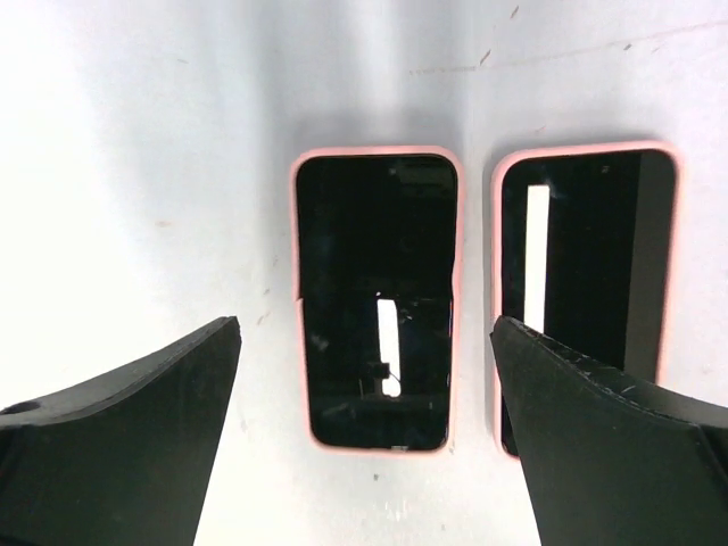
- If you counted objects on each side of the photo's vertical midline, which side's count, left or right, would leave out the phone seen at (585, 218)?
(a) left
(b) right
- a
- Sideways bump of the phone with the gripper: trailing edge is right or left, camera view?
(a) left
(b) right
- a
